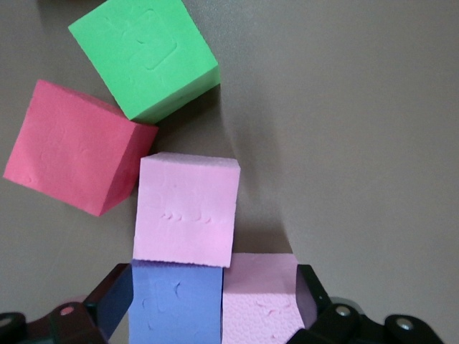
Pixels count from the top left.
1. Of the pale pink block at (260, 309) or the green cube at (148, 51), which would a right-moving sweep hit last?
the pale pink block
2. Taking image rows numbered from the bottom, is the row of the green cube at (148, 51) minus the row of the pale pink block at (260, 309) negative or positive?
positive
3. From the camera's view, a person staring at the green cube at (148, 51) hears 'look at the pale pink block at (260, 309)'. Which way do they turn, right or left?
right
